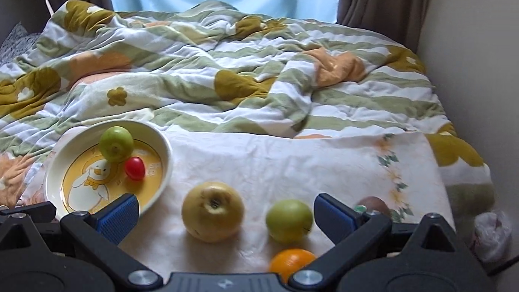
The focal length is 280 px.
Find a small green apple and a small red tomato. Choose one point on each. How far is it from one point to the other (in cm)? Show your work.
Small green apple: pixel (115, 145), depth ≈ 37.0 cm
Small red tomato: pixel (134, 165), depth ≈ 36.1 cm
Difference across the image ≈ 4.0 cm
Depth difference = 37.0 - 36.1 = 0.9 cm
Total distance = sqrt(difference across the image^2 + depth difference^2) = sqrt(4.0^2 + 0.9^2) = 4.1 cm
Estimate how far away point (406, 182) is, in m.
0.343
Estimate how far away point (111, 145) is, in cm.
36.9
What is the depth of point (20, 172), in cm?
63.1
